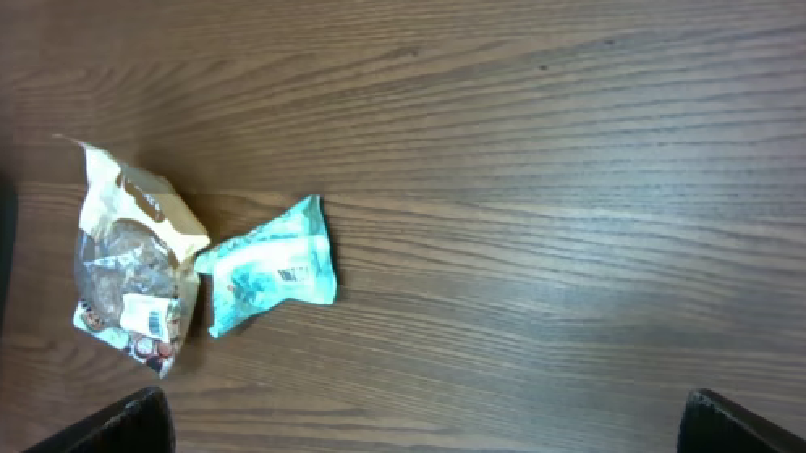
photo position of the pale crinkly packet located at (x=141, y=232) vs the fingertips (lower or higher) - Higher.
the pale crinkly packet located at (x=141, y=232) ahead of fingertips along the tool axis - 12.6 inches.
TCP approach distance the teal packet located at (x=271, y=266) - 10.9 inches.
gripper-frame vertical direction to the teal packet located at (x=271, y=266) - Down.
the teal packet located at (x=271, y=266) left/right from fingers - 4.6 inches left.
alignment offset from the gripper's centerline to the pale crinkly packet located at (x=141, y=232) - 9.3 inches left, 4.6 inches down.
